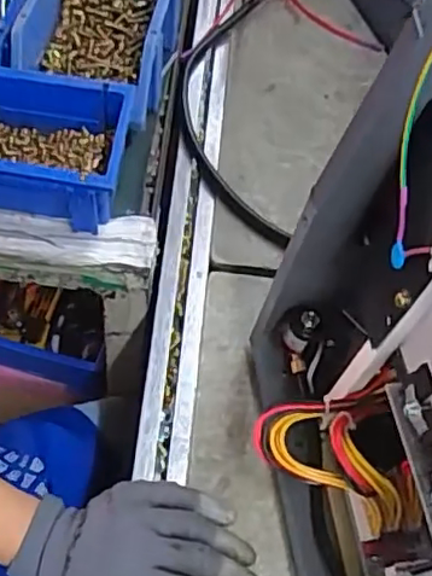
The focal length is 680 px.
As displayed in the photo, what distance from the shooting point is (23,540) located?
45.2 centimetres

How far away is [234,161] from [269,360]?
0.22 metres

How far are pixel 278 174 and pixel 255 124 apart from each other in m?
0.06

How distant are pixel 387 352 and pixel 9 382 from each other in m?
0.58

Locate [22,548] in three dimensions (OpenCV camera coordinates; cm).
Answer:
(-13.4, 18.0, 45.2)

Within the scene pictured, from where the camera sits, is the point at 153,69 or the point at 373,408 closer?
the point at 373,408

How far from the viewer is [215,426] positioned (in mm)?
516

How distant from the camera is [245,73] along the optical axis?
2.382ft

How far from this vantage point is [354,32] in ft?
2.54

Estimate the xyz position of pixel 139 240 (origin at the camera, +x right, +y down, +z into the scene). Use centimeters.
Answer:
(-6.4, -3.8, 56.3)

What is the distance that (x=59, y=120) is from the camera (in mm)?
577

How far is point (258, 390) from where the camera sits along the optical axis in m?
0.54

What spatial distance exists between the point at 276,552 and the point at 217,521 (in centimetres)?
5.1

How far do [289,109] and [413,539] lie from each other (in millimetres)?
431

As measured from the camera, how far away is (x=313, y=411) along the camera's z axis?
45.3 centimetres

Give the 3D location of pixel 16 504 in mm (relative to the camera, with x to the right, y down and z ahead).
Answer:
(-139, 150, 456)

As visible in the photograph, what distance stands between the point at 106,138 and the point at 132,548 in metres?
0.33

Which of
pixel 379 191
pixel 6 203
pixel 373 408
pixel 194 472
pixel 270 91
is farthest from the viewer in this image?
pixel 270 91

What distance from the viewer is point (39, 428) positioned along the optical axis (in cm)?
63.9

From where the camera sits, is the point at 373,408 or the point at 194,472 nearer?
the point at 373,408

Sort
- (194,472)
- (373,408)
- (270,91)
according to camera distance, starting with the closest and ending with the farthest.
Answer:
1. (373,408)
2. (194,472)
3. (270,91)

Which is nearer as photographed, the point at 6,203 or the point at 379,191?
the point at 379,191

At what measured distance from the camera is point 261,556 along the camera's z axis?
0.47 metres
